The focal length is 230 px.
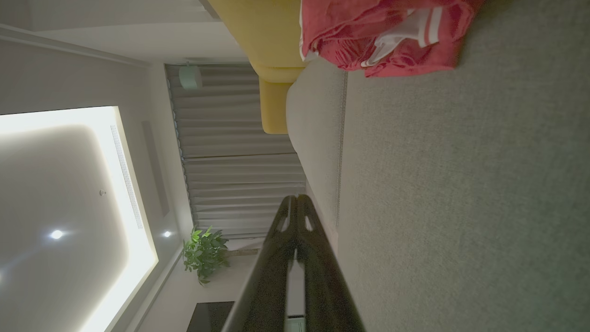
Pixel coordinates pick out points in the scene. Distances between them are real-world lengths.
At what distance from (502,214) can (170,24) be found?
2051 mm

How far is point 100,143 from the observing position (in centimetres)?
226.6

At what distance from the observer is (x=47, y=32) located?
156.2 cm

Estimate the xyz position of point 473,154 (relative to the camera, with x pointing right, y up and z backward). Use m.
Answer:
(0.104, 0.007, -0.133)

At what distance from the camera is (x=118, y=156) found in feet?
8.07

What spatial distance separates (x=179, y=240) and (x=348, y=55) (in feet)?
14.97

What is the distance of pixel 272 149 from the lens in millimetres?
3860

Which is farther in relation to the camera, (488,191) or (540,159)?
(488,191)

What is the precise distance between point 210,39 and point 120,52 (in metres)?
1.12

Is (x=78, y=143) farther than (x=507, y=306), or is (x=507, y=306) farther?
(x=78, y=143)

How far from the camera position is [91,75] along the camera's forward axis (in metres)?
2.30

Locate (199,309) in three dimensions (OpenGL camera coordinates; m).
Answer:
(-1.204, -1.814, -2.751)

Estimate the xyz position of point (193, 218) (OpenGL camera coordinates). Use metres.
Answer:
(-1.822, -0.948, -4.056)

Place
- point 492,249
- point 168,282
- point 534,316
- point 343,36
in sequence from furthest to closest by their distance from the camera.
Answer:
1. point 168,282
2. point 343,36
3. point 492,249
4. point 534,316

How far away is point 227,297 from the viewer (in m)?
2.93

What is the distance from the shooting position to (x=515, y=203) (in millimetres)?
109

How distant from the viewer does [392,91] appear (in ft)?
0.73

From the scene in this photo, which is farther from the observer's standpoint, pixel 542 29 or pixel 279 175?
pixel 279 175

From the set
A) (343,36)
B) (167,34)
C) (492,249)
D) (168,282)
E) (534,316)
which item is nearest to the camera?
(534,316)

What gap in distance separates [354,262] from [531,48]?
28.8cm

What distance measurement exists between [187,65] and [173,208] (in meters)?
2.25

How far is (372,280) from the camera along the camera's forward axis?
0.847 ft

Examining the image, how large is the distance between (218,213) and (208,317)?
1.77m
